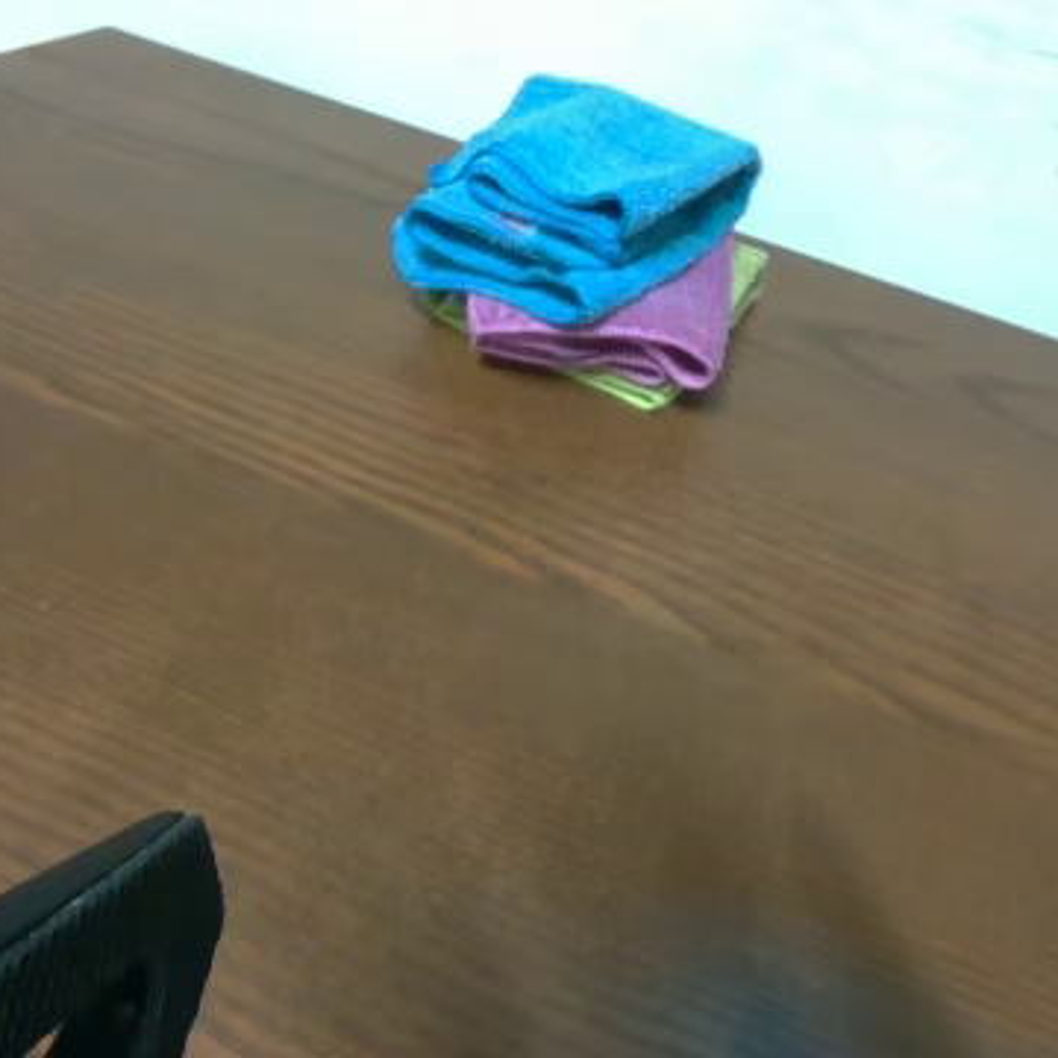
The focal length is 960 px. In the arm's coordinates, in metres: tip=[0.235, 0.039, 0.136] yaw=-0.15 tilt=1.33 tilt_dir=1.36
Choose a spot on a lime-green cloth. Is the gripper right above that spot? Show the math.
Lime-green cloth: at (442, 304)
Going straight down, the gripper lands: below the picture
Offset right in the picture ≈ -0.065 m
Offset up in the picture ≈ 0.344 m
Picture right, in the arm's axes = (cos(yaw), sin(yaw)) = (cos(-0.15), sin(-0.15)) = (0.989, -0.149)
Picture up, in the arm's axes = (-sin(yaw), cos(yaw)) = (0.149, 0.989)
Move = offset right · picture right + offset up · picture up = -0.065 · (0.989, -0.149) + 0.344 · (0.149, 0.989) = (-0.013, 0.350) m
New position = tip + move = (0.235, 0.039) + (-0.013, 0.350) = (0.222, 0.389) m
Distance to move = √((-0.013)² + 0.350²) = 0.350 m
Lined up (within 0.02 m)? 0.350 ≥ 0.02, so no
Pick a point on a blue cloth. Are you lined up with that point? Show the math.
Blue cloth: at (592, 192)
Going straight down, the gripper lands: below the picture
Offset right in the picture ≈ -0.008 m
Offset up in the picture ≈ 0.329 m
Picture right, in the arm's axes = (cos(yaw), sin(yaw)) = (cos(-0.15), sin(-0.15)) = (0.989, -0.149)
Picture up, in the arm's axes = (-sin(yaw), cos(yaw)) = (0.149, 0.989)
Move = offset right · picture right + offset up · picture up = -0.008 · (0.989, -0.149) + 0.329 · (0.149, 0.989) = (0.041, 0.327) m
New position = tip + move = (0.235, 0.039) + (0.041, 0.327) = (0.276, 0.366) m
Distance to move = √(0.041² + 0.327²) = 0.330 m
Lined up (within 0.02 m)? 0.330 ≥ 0.02, so no
